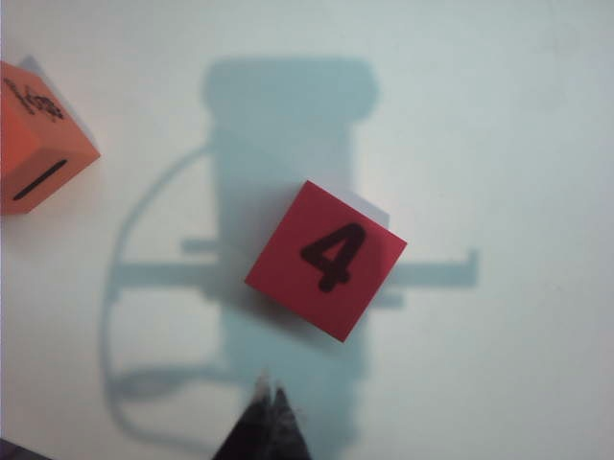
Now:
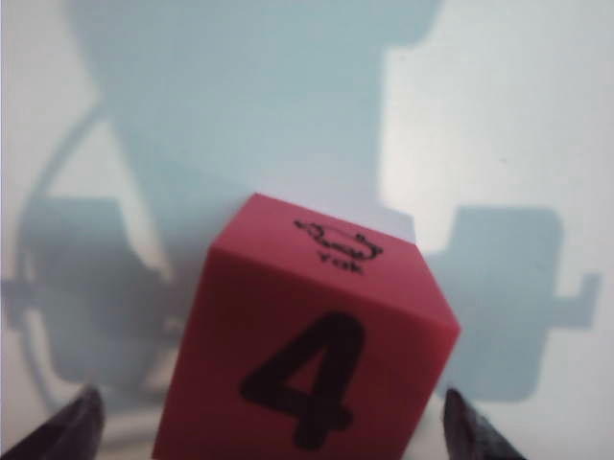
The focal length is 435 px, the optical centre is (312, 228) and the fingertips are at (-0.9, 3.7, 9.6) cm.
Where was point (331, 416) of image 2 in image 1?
[340, 275]
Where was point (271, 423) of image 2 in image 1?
[310, 273]
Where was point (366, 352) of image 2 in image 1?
[364, 245]
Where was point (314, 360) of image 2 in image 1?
[339, 245]
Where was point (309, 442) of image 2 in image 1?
[326, 287]
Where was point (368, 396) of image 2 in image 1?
[360, 268]
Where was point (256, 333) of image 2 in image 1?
[315, 225]
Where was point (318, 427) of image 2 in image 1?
[332, 280]
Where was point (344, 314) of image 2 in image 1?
[358, 225]
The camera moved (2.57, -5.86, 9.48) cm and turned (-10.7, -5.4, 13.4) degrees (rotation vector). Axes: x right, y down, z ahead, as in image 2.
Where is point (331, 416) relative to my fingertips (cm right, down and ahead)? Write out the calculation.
In image 1: (340, 275)
Lens distortion: small
Without the rotation = (340, 275) rotated by (10.7, 5.4, -13.4) degrees = (382, 182)
Parallax in y = 182 - 416 = -234 px
Pixels from centre = 182 - 228 = -46 px
Depth = (focal length · move down - pixels from centre · move ahead) / parallax = (435 · (-5.86) - (-46) · 9.48) / (-234) = (-2549.1 - (-436.08)) / (-234) = -2113.02 / (-234) = 9.0 cm
Right of the camera = (x - centre x) · depth / focal length = (331 - 312) · 9.0 / 435 = 0.4 cm
Down from the camera = (y - centre y) · depth / focal length = (416 - 228) · 9.0 / 435 = 3.9 cm
From the fingertips = (right, down, depth) - fingertips = (0.4, 3.9, 9.0) - (-0.9, 3.7, 9.6) = (1.3, 0.2, -0.6) cm
Between the fingers? yes
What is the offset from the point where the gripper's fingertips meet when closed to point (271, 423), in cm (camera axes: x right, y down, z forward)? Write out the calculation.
In image 1: (310, 273)
Lens distortion: small
Without the rotation = (310, 273) rotated by (10.7, 5.4, -13.4) degrees = (352, 187)
Parallax in y = 187 - 423 = -236 px
Pixels from centre = 187 - 228 = -41 px
Depth = (focal length · move down - pixels from centre · move ahead) / parallax = (435 · (-5.86) - (-41) · 9.48) / (-236) = (-2549.1 - (-388.68)) / (-236) = -2160.42 / (-236) = 9.2 cm
Right of the camera = (x - centre x) · depth / focal length = (271 - 312) · 9.2 / 435 = -0.9 cm
Down from the camera = (y - centre y) · depth / focal length = (423 - 228) · 9.2 / 435 = 4.1 cm
From the fingertips = (right, down, depth) - fingertips = (-0.9, 4.1, 9.2) - (-0.9, 3.7, 9.6) = (0.0, 0.4, -0.4) cm
Between the fingers? yes
